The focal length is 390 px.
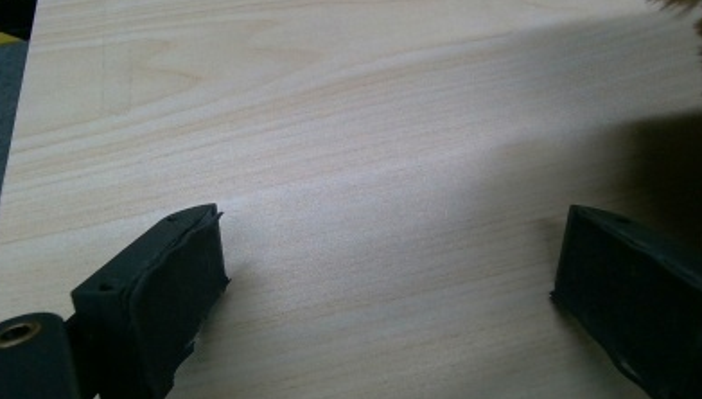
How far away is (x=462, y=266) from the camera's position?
11.1 centimetres

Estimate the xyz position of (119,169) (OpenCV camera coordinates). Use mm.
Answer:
(-74, -9, 125)

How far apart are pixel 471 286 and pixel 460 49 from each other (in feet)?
0.294

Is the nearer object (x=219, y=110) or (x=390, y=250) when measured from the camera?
(x=390, y=250)

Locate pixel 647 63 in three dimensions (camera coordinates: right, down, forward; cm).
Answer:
(11.0, -5.0, 14.3)

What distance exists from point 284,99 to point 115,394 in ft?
0.326

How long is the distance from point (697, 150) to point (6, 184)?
0.742ft

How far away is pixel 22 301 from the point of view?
10.8cm

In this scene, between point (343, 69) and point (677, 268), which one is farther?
point (343, 69)

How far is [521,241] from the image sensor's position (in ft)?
0.374

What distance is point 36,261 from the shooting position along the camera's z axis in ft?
0.369

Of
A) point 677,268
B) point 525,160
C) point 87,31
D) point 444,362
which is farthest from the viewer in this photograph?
point 87,31

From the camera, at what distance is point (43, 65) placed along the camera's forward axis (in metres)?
0.147

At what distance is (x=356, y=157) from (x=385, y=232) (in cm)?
2.7

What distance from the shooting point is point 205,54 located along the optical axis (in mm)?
147

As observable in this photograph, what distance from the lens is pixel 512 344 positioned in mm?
101

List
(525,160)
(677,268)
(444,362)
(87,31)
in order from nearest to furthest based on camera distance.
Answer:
(677,268) → (444,362) → (525,160) → (87,31)

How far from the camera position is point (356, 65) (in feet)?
0.469

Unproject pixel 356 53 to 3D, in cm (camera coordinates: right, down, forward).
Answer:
(0.2, -5.5, 14.6)

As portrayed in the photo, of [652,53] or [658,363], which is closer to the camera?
[658,363]

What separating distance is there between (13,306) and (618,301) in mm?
149

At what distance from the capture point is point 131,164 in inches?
4.96

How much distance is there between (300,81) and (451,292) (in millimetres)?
88
